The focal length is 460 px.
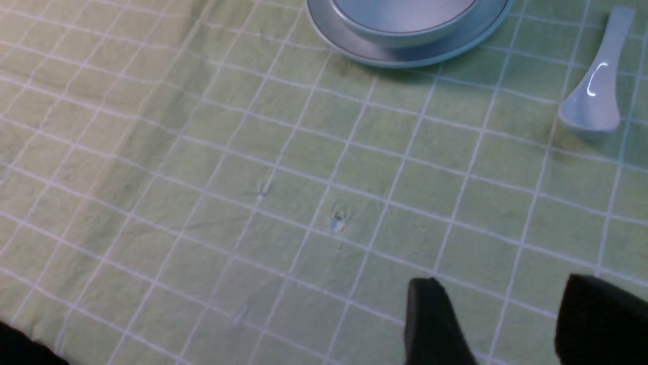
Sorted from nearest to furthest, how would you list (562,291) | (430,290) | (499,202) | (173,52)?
1. (430,290)
2. (562,291)
3. (499,202)
4. (173,52)

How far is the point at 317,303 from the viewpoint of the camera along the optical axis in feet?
1.049

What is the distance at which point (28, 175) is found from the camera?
409 mm

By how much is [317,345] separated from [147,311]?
0.130 meters

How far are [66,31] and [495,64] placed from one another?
1.403ft

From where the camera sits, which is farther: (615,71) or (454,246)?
(615,71)

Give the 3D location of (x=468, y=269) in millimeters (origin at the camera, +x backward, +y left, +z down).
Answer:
(-312, -92, 54)

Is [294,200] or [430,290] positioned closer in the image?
[430,290]

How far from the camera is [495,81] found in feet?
1.213

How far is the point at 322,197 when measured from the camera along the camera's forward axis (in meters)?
0.353

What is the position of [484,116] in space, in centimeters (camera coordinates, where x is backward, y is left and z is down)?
(-35.9, -11.8, -5.8)

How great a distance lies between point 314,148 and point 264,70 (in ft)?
0.321

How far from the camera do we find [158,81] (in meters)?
0.430

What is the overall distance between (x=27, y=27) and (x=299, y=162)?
0.361m

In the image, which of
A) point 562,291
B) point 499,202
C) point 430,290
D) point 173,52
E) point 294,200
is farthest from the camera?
point 173,52

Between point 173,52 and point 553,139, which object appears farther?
point 173,52

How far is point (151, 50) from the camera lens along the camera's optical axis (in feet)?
1.470

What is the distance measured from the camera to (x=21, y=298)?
14.15 inches

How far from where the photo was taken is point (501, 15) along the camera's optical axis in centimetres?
37.2

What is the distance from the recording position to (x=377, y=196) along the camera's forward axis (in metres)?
0.345

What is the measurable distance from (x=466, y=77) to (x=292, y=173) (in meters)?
0.161

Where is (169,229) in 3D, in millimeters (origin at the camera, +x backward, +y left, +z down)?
(-363, 129, 31)

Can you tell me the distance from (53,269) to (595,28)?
47.6cm
